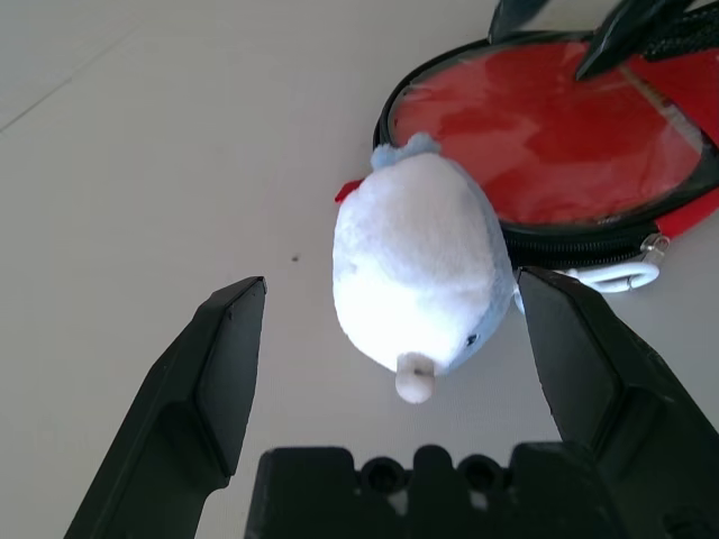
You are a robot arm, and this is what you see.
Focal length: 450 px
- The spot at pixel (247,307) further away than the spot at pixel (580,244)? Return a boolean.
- false
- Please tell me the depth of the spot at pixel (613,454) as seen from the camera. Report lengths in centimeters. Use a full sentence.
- The camera's distance to the spot at pixel (613,454) comes out to 7.8 centimeters.
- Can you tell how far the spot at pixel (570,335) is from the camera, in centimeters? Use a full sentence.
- The z-distance from the camera to the spot at pixel (570,335) is 9.1 centimeters.
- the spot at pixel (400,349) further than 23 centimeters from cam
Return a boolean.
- false
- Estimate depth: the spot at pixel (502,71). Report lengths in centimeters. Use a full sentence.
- The spot at pixel (502,71) lies at roughly 28.3 centimeters from the camera.
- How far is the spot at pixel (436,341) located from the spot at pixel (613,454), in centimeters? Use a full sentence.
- The distance from the spot at pixel (436,341) to the spot at pixel (613,454) is 8.0 centimeters.
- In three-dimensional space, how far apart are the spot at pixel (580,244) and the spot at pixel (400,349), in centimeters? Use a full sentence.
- In the real scene, the spot at pixel (580,244) and the spot at pixel (400,349) are separated by 10.7 centimeters, point to point.
